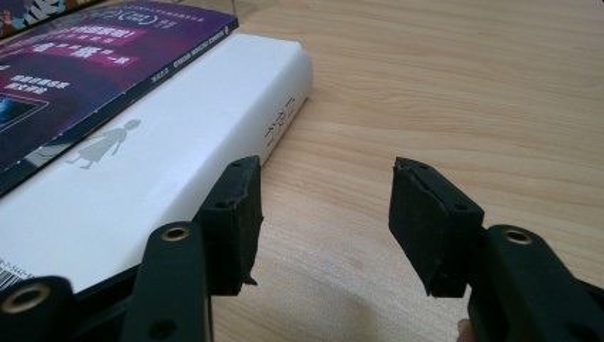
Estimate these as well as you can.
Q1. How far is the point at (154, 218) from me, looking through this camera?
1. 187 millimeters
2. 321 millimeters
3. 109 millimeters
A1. 3. 109 millimeters

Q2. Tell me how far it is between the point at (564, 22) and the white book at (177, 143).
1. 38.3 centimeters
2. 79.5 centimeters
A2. 1. 38.3 centimeters

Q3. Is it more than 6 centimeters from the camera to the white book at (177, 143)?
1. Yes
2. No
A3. 1. Yes

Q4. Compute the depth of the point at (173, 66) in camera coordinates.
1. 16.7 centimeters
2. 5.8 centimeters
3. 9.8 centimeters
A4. 1. 16.7 centimeters

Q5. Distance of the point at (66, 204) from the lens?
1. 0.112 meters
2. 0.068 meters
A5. 1. 0.112 meters

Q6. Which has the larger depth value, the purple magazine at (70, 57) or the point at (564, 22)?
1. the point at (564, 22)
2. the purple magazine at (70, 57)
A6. 1. the point at (564, 22)

